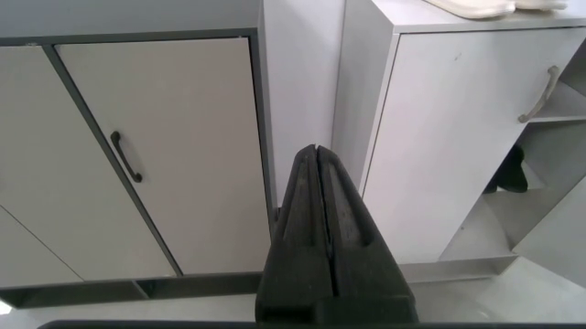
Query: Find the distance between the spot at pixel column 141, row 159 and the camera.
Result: Roughly 53.7 centimetres.
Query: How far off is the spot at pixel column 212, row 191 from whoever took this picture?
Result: 61.1 centimetres, roughly.
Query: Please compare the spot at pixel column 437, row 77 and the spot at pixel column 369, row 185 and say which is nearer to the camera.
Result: The spot at pixel column 437, row 77, by the look of it.
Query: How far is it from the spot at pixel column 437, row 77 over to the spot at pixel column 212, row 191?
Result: It's about 45.4 centimetres.
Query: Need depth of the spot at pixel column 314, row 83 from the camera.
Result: It's 78.9 centimetres away.
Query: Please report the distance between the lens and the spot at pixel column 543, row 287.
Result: 98.5 centimetres, roughly.
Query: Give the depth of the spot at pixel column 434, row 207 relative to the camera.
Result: Somewhere near 68.7 centimetres.
